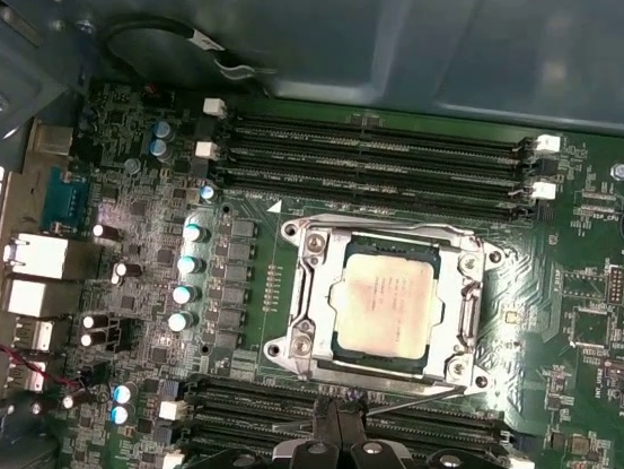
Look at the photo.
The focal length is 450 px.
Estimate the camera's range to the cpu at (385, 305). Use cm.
Depth: 19.8 cm.
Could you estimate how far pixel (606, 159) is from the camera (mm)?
Somewhere near 208 mm.
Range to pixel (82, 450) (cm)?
It's roughly 20.7 cm from the lens.
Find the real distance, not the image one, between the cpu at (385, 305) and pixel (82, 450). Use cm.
~15.8 cm
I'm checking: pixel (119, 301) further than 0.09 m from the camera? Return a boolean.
True
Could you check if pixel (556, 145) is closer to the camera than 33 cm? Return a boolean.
True
